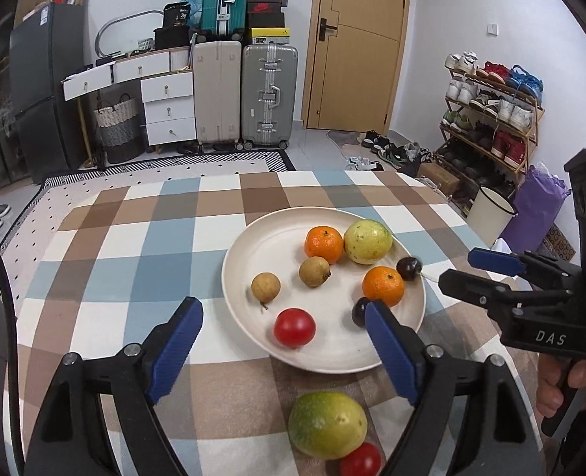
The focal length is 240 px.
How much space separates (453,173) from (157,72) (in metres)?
2.28

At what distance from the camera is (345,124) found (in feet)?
7.67

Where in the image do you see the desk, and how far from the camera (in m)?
(133, 232), 0.301 m

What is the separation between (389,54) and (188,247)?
8.840 feet

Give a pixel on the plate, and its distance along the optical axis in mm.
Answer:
[251,260], 273 mm

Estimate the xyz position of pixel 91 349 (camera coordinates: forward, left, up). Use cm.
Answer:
(16.5, 20.7, -11.8)

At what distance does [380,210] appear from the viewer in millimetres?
402

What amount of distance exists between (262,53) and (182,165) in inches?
38.37

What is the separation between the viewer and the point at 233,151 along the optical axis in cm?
172.3

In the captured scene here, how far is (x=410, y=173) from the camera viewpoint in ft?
5.60

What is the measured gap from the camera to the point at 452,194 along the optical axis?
56.17 inches

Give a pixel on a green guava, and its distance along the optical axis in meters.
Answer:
(327,425), 0.119 meters

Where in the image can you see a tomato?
(360, 461)

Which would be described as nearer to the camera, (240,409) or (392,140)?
(240,409)

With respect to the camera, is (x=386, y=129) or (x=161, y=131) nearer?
(x=161, y=131)

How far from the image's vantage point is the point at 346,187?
0.45m

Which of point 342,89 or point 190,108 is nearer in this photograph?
point 190,108

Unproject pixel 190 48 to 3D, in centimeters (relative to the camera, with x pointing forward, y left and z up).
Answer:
(117.6, 69.8, 131.1)

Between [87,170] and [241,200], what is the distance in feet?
6.81

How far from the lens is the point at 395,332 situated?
8.3 cm

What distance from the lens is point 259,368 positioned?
19.3 centimetres
